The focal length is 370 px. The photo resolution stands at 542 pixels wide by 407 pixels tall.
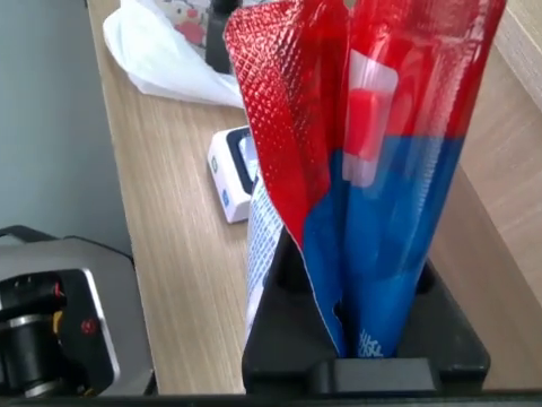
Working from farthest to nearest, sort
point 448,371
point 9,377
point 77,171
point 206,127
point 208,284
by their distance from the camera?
1. point 77,171
2. point 9,377
3. point 206,127
4. point 208,284
5. point 448,371

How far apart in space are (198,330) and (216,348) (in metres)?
0.026

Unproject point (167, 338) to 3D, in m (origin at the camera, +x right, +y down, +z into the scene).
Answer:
(-0.101, 0.134, 0.376)

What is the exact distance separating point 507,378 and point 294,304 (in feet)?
1.577

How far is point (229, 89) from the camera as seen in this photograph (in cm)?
47.7

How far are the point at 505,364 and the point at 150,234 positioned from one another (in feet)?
1.470

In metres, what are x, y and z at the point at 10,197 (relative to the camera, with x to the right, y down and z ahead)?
(-0.757, -0.019, 1.149)

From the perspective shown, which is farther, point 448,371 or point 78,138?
point 78,138

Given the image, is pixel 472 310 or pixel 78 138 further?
pixel 78 138

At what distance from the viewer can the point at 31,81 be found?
1.333 metres

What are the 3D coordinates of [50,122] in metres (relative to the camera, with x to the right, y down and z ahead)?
(-0.720, -0.267, 1.277)

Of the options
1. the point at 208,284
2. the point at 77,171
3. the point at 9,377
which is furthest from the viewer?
the point at 77,171

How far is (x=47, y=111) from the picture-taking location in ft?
4.252

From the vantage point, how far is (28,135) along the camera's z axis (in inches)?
48.93

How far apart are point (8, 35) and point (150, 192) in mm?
1375

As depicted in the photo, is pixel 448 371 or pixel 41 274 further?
pixel 41 274

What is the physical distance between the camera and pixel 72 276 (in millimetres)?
883

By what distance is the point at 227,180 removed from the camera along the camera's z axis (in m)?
0.408

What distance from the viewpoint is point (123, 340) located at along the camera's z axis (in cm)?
84.9

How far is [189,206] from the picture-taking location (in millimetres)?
441

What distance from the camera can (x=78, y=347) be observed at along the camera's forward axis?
0.828 meters

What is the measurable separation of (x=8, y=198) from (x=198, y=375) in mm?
1059

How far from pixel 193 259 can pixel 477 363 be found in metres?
0.374
